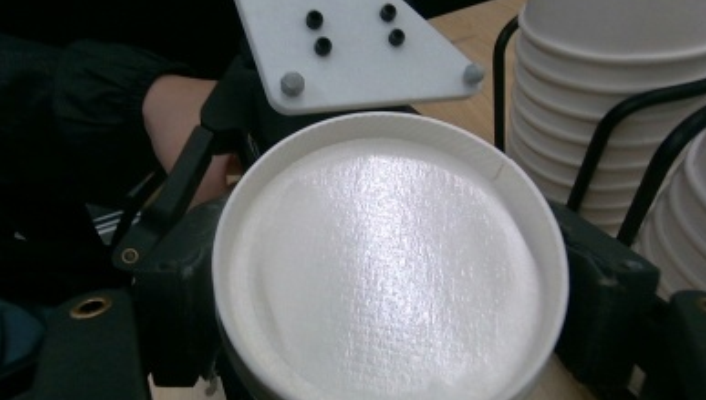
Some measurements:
**Give me the depth of point column 22, row 81. Answer in a sentence.**
The z-distance from the camera to point column 22, row 81 is 23.1 cm.

**Where along the depth axis is point column 524, row 143, counting from the camera? Answer in a sentence.**
The camera's distance to point column 524, row 143 comes out to 22.1 cm.

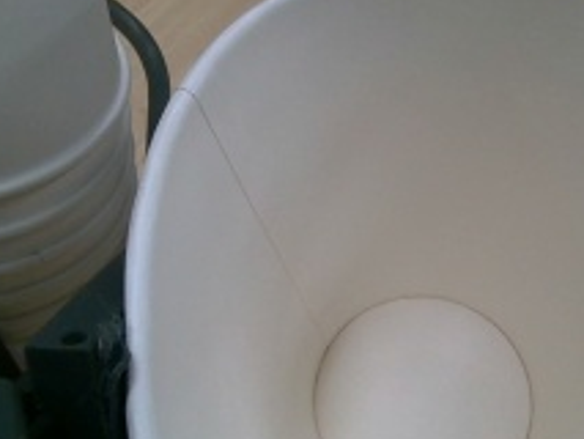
**Give me the depth of point column 201, row 171. Answer in a sentence.**
The z-distance from the camera to point column 201, row 171 is 8.5 cm.

**Where along the depth axis is point column 58, row 262, counting from the camera? Answer in a sentence.**
The camera's distance to point column 58, row 262 comes out to 17.0 cm.

